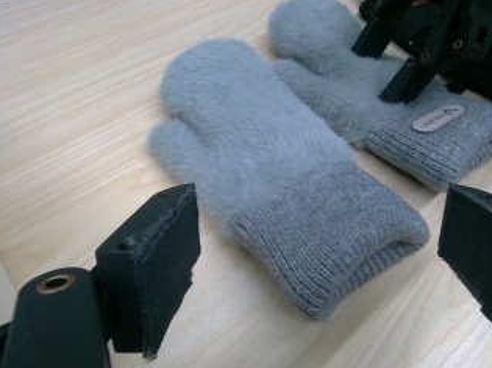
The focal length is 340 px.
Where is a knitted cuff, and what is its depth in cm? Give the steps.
Location: (338, 228)
Edge pixels: (298, 184), (367, 278)
Size in the image = sqrt((367 - 298)**2 + (278 - 184)**2) = 117 px
Real size ~ 6.0 cm
Distance from the camera = focal length * real size / size in the image = 340 * 6.0 / 117 = 17.4 cm
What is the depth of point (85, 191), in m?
0.213
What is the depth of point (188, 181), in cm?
20.9
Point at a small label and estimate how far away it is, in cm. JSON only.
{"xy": [442, 116], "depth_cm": 21.7}
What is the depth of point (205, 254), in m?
0.187
